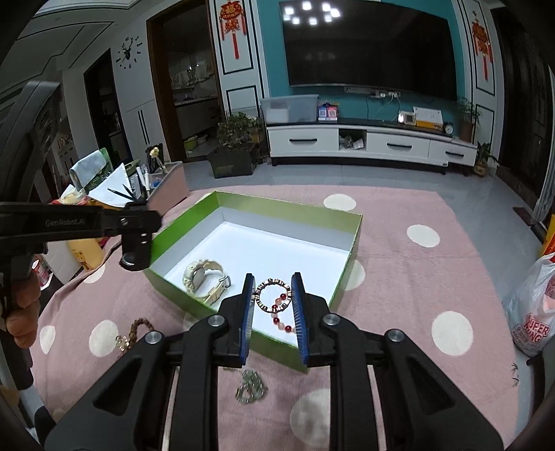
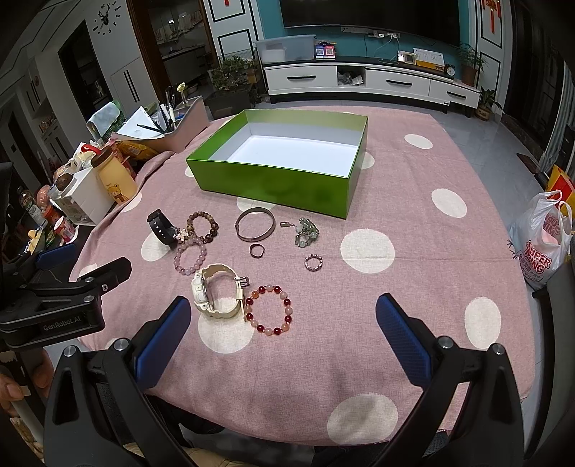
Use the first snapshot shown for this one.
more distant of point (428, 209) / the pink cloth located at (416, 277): point (428, 209)
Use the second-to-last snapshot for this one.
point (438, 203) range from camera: 40cm
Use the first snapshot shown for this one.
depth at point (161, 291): 28cm
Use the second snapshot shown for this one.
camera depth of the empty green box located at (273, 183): 30cm
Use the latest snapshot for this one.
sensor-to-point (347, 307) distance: 23cm
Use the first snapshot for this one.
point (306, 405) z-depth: 15cm
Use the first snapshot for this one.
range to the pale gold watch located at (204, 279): 31cm
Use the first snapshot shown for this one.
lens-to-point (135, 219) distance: 13cm
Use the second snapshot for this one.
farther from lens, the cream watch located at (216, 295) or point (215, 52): point (215, 52)
